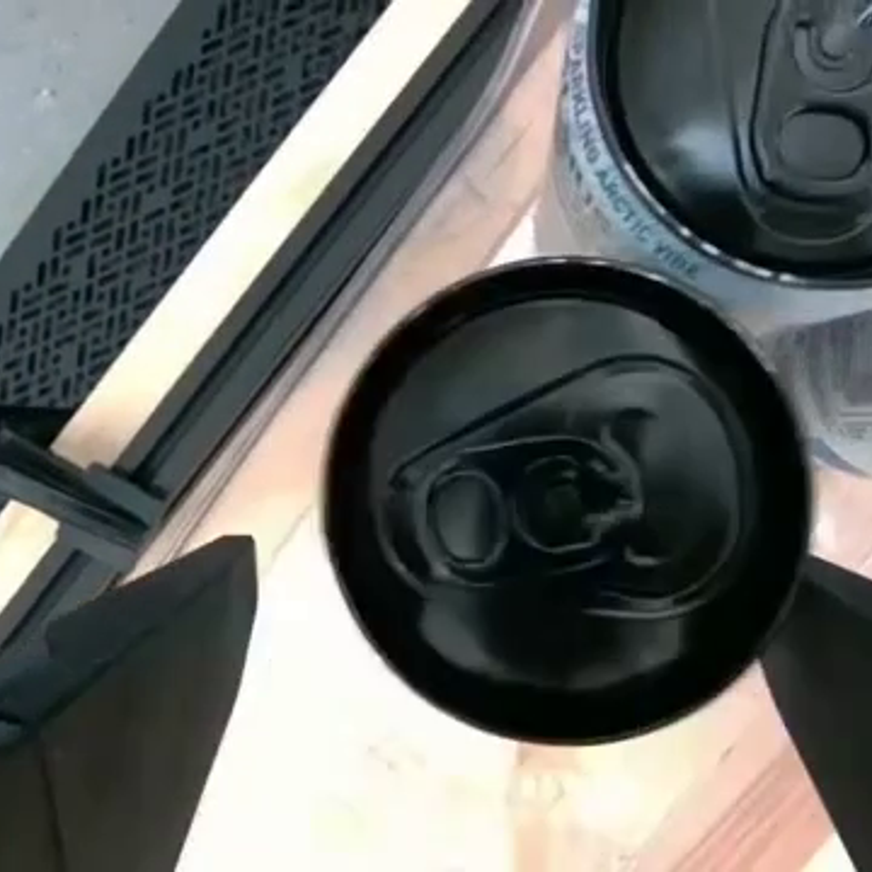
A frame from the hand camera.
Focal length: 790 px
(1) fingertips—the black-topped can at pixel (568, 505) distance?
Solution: 2.6 cm
